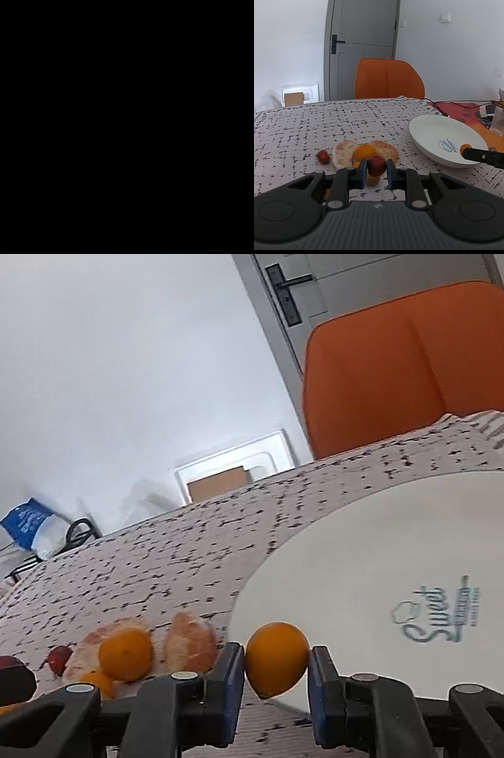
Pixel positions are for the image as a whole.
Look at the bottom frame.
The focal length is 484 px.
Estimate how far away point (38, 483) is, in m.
1.99
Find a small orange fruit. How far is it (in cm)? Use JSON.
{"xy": [276, 659], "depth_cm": 13.0}
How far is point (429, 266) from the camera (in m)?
1.45
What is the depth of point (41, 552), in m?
1.86
